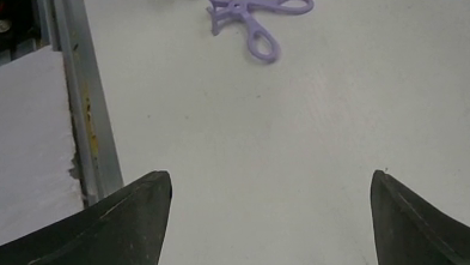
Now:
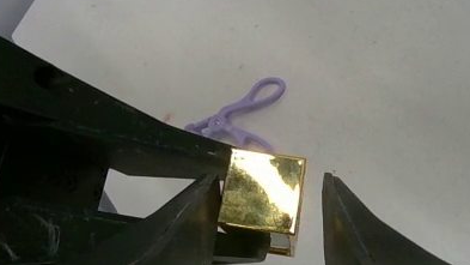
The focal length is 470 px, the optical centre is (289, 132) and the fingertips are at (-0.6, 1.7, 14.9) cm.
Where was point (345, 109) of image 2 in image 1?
[359, 47]
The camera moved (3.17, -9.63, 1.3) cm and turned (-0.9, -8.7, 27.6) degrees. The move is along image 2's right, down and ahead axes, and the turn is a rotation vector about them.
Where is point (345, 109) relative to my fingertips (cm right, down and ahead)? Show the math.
Match in image 1: (359, 47)
Lens distortion: small
Corrected for the turn = (359, 47) rotated by (0.9, 8.7, -27.6) degrees = (380, -4)
Disparity in y = -4 - 109 = -113 px
Pixels from centre = -4 - 132 = -136 px
Depth = (focal length * move down - pixels from centre * move ahead) / disparity = (470 * (-9.63) - (-136) * 1.3) / (-113) = (-4526.1 - (-176.8)) / (-113) = -4349.3 / (-113) = 38.5 cm
Right of the camera = (x - centre x) * depth / focal length = (345 - 289) * 38.5 / 470 = 4.6 cm
Down from the camera = (y - centre y) * depth / focal length = (109 - 132) * 38.5 / 470 = -1.9 cm
From the fingertips = (right, down, depth) - fingertips = (4.6, -1.9, 38.5) - (-0.6, 1.7, 14.9) = (5.2, -3.6, 23.6) cm
Would closing now pinch that exact spot? no
